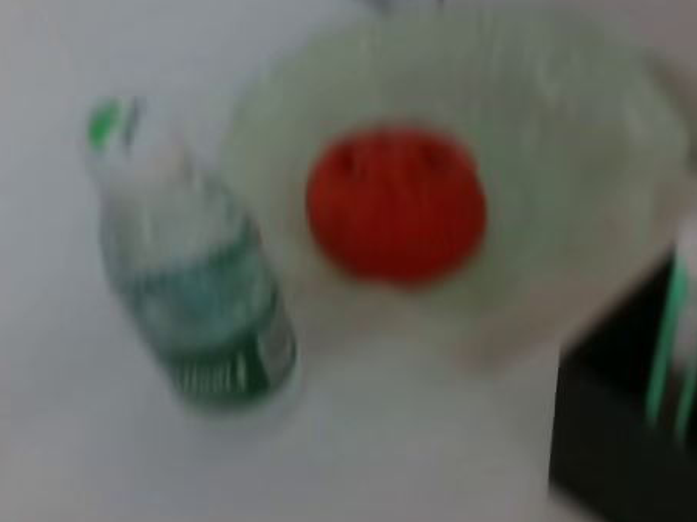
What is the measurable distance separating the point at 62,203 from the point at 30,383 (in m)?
0.12

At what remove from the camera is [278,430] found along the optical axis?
0.41 m

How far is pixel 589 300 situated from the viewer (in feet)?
1.44

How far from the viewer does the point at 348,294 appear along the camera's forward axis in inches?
17.92

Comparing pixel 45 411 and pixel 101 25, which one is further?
pixel 101 25

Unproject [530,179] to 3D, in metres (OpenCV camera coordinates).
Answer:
(0.093, -0.041, 0.482)

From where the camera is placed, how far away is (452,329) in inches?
17.26

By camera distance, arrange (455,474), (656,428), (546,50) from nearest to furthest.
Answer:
1. (656,428)
2. (455,474)
3. (546,50)

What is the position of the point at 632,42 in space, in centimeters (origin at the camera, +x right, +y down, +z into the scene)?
(13.7, -10.6, 46.1)

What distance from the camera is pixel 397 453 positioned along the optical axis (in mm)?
401

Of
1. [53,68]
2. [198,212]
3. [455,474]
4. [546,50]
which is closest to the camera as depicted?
[198,212]

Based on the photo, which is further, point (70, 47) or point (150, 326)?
point (70, 47)

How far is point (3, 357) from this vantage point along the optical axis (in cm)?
45.7

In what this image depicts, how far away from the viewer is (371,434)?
40.8cm

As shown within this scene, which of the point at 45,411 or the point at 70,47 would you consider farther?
the point at 70,47

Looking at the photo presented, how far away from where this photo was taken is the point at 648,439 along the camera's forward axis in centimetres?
28.3

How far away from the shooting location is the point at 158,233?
0.31 m

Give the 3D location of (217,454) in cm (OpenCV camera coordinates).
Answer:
(-5.8, 8.5, 41.0)

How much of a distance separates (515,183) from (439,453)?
0.15 metres

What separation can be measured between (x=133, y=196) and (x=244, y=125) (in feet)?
0.60

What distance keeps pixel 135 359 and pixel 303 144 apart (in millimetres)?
139

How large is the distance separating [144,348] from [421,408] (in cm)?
13.8

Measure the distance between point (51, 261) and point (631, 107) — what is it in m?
0.30
